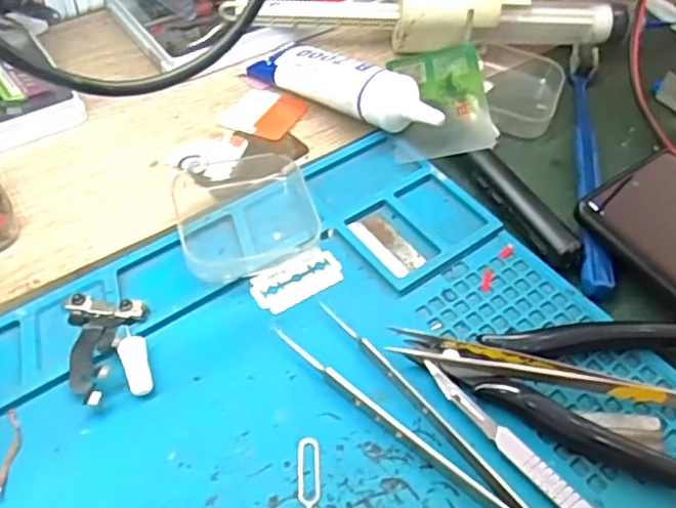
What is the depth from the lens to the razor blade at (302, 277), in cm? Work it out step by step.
Opposite edges: (255, 301), (336, 258)
Physical size across the view ≈ 4.2 cm
Size in the image = √((336 − 255)² + (301 − 258)²) = 92 px
Focal length ≈ 660 px
Depth = focal length × physical size ÷ size in the image = 660 × 4.2 ÷ 92 = 30.1 cm
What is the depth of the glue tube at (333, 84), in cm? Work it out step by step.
Opposite edges: (274, 53), (444, 122)
Physical size across the view ≈ 10.3 cm
Size in the image = √((444 − 274)² + (122 − 53)²) = 183 px
Depth = focal length × physical size ÷ size in the image = 660 × 10.3 ÷ 183 = 37.1 cm
